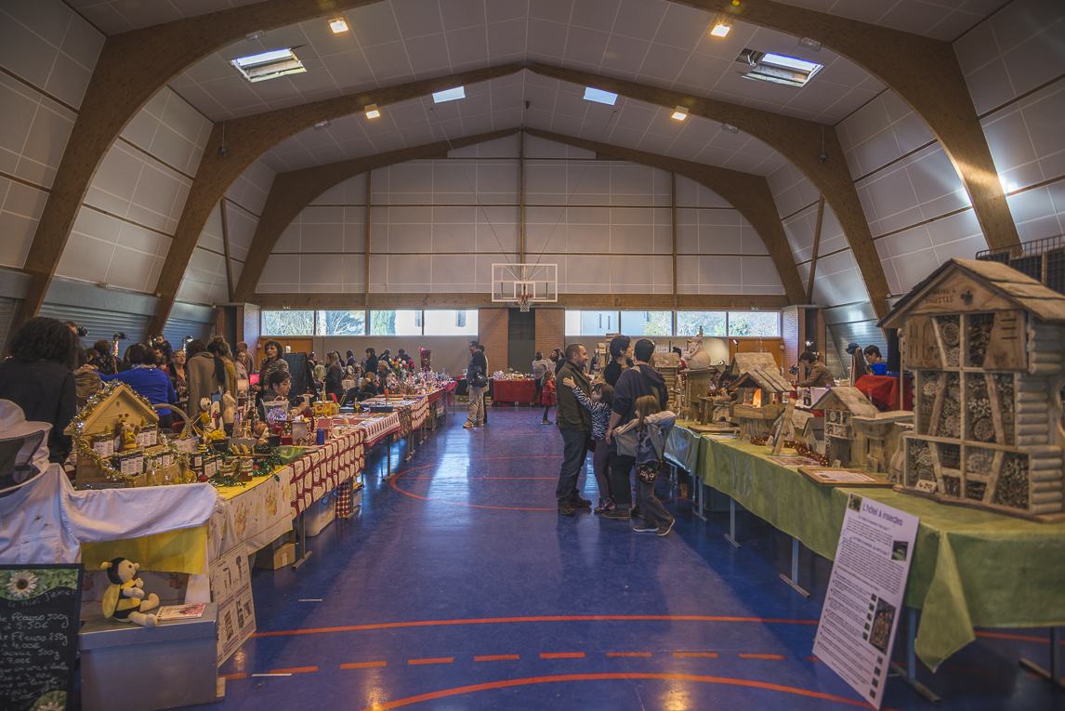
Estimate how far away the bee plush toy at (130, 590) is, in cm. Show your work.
Opposite edges: (122, 557), (122, 620)
Real size ≈ 25.1 cm
Apparent size = 620 - 557 = 63 px
Focal length ≈ 560 px
Depth = focal length · real size / apparent size = 560 · 25.1 / 63 = 223.1 cm
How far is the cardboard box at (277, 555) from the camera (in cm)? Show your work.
Opposite edges: (255, 558), (295, 555)
Real size ≈ 26.3 cm
Apparent size = √((295 - 255)² + (558 - 555)²) = 40 px
Depth = focal length · real size / apparent size = 560 · 26.3 / 40 = 368.2 cm
